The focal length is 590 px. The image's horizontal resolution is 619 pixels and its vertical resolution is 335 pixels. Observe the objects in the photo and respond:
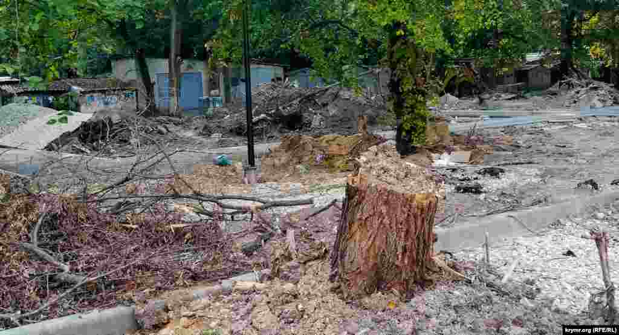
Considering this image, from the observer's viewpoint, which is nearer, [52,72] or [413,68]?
[52,72]

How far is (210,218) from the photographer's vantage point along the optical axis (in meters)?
5.87

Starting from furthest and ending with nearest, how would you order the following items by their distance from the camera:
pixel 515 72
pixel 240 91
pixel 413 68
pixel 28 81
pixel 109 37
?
pixel 515 72, pixel 240 91, pixel 109 37, pixel 413 68, pixel 28 81

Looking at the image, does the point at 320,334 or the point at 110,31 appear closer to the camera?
the point at 320,334

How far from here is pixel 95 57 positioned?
106 feet

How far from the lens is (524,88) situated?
4044 cm

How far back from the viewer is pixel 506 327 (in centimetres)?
350

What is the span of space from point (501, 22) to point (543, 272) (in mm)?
7614

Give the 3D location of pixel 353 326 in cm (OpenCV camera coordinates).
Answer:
(26, 95, 352)

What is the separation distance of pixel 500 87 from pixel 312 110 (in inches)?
965

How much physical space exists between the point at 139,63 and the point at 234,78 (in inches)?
320

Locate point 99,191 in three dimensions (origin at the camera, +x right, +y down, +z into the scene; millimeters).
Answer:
(-1970, 230, 5492)

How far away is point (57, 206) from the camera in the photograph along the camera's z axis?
15.8ft

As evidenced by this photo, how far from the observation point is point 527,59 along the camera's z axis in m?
44.0

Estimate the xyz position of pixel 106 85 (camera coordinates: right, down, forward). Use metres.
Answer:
(-9.45, -3.81, 27.22)

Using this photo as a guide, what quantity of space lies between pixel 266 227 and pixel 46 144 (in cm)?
1241

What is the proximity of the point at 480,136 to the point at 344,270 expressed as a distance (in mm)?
12035

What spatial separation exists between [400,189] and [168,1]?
20.0 meters

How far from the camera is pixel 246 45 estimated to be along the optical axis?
9586mm

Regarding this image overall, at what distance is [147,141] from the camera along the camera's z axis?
35.7 feet

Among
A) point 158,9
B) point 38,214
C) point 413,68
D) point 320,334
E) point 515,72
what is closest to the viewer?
point 320,334

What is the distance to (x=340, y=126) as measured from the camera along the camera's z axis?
18703mm
